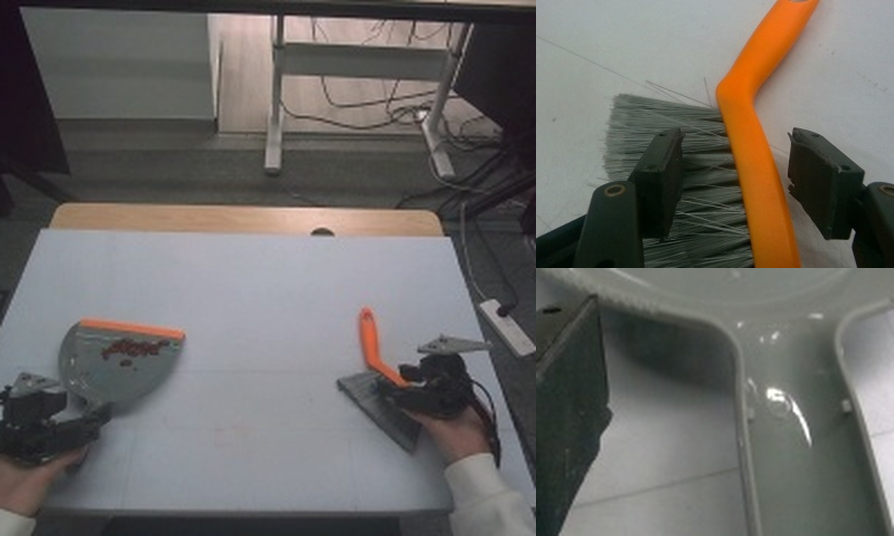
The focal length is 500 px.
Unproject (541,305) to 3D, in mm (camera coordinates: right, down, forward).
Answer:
(-49, -28, 144)

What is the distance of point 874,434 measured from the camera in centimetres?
14.8

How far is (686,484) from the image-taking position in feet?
0.437

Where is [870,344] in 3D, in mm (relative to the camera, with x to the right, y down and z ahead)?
(51, -19, 159)

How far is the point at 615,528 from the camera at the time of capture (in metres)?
0.127

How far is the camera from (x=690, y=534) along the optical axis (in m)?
0.129

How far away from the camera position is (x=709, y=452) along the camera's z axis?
0.137m

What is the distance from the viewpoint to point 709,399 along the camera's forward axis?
5.61 inches

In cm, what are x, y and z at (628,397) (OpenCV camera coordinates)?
(-2.3, -0.1, 13.9)

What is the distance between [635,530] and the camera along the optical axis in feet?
0.418

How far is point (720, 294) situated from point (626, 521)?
0.062 metres

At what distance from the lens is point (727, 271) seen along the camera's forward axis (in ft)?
0.411

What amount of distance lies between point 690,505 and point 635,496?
14 millimetres

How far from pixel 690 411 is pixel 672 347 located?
21 mm

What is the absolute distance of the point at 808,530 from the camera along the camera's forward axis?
0.077 m
